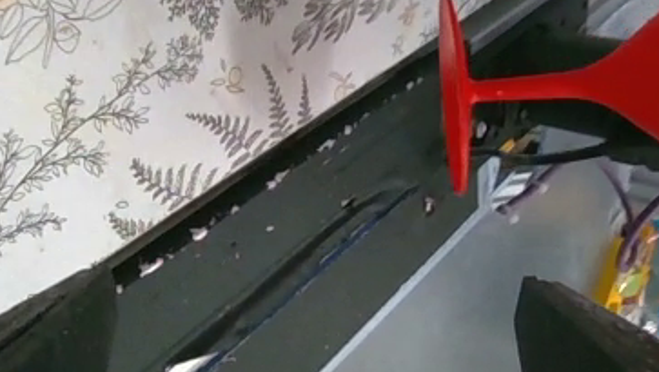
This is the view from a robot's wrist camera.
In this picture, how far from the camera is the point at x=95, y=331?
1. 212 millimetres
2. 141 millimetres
2
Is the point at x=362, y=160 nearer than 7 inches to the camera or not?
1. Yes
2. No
2
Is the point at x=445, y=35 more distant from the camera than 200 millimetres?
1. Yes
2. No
1
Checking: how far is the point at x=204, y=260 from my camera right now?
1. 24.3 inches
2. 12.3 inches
2
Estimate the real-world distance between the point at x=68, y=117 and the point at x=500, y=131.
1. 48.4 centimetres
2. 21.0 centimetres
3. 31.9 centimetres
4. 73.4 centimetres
3
